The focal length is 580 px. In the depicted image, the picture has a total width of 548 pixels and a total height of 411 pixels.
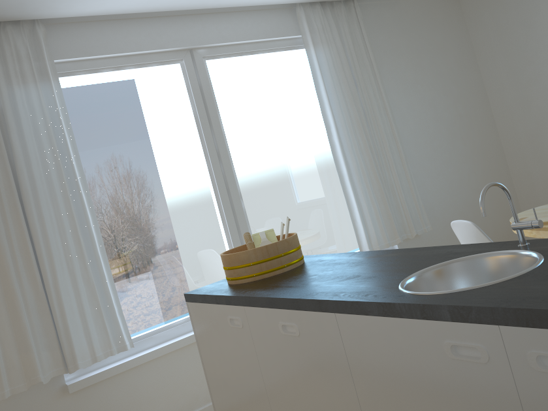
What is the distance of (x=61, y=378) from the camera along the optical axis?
3471mm

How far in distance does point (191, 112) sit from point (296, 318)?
8.22 ft

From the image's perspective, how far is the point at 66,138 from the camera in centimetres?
354

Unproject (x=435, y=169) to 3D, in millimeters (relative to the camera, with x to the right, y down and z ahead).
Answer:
(1465, -326, 5214)

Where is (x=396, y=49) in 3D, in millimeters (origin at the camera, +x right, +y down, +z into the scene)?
(1114, -1415, 5147)

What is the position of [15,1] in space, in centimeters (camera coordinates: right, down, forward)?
(-145, -114, 317)

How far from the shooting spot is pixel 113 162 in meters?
3.84

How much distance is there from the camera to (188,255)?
13.2 feet

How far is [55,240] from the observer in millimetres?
3431

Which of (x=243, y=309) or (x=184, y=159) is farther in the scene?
(x=184, y=159)

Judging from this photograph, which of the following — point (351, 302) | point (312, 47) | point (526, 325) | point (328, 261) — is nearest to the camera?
point (526, 325)

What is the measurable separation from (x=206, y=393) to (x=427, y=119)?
304 centimetres

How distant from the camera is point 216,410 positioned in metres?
2.80

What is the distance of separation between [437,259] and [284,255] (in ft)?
2.75

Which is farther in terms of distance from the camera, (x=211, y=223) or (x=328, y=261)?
(x=211, y=223)

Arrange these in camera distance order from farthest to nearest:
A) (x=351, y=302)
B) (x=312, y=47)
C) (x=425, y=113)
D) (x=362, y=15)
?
1. (x=425, y=113)
2. (x=362, y=15)
3. (x=312, y=47)
4. (x=351, y=302)

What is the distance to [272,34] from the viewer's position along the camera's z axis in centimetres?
448

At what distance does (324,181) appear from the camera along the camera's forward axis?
469cm

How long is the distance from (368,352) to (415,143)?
12.2 ft

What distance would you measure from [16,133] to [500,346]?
9.84ft

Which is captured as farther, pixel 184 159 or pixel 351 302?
pixel 184 159

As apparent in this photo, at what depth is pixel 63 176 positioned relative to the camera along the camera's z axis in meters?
3.49

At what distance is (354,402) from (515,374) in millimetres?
655
